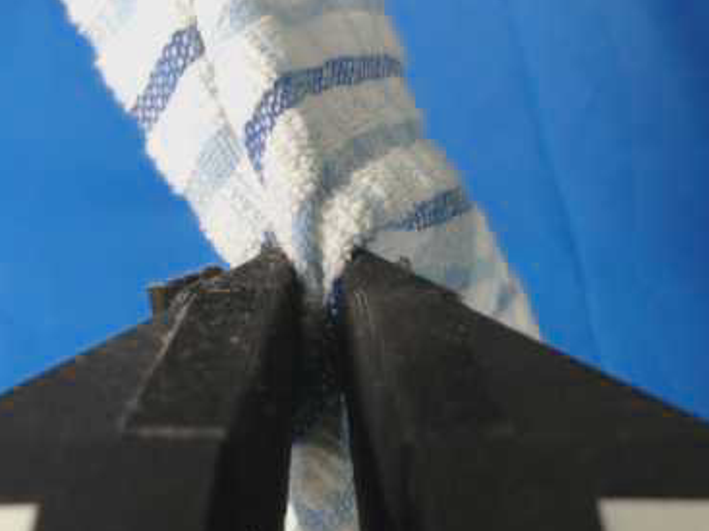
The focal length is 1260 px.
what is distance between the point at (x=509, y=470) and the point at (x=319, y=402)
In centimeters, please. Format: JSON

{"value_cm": 6.9}

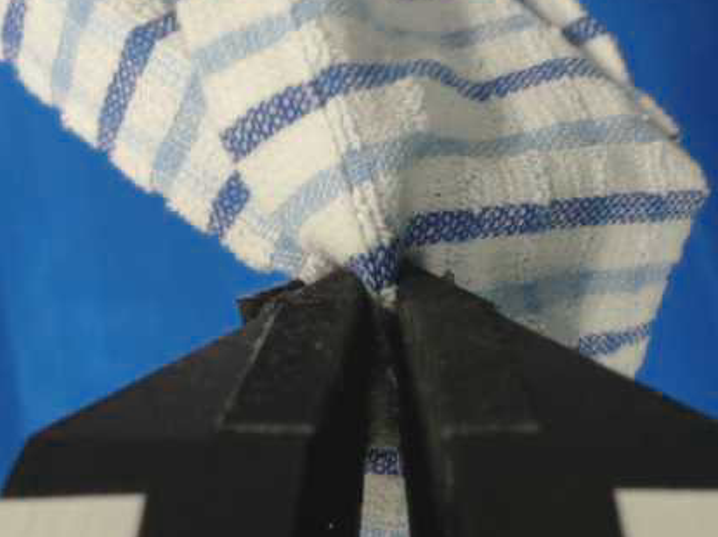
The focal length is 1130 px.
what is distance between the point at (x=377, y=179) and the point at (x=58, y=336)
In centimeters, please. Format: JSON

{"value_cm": 32.6}

